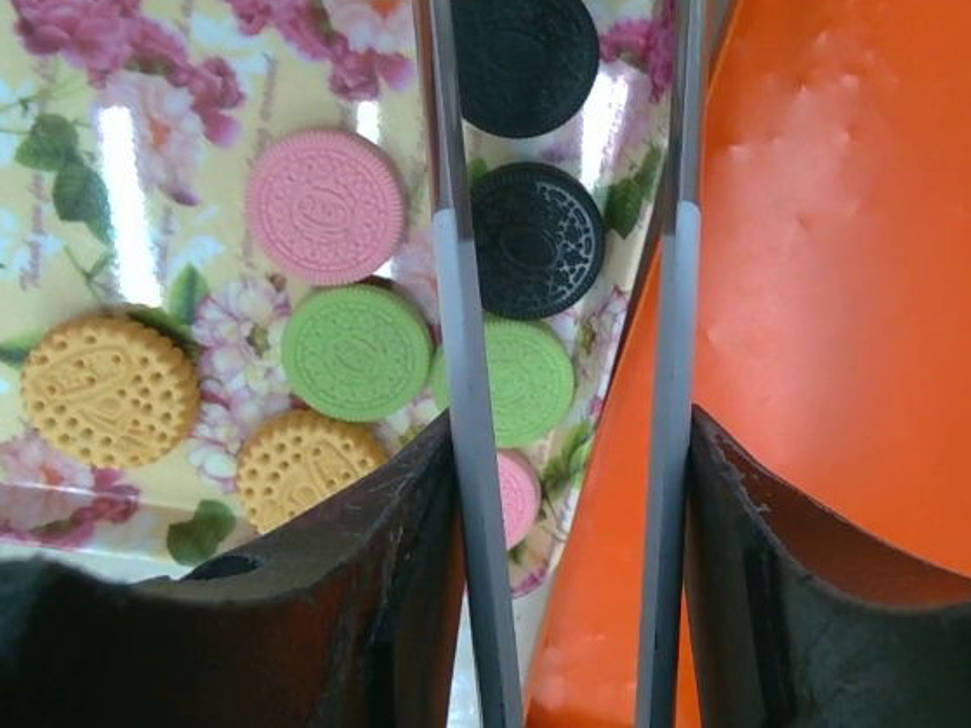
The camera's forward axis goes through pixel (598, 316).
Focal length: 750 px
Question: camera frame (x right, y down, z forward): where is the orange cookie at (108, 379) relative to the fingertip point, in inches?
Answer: (-5.5, -0.1, 2.7)

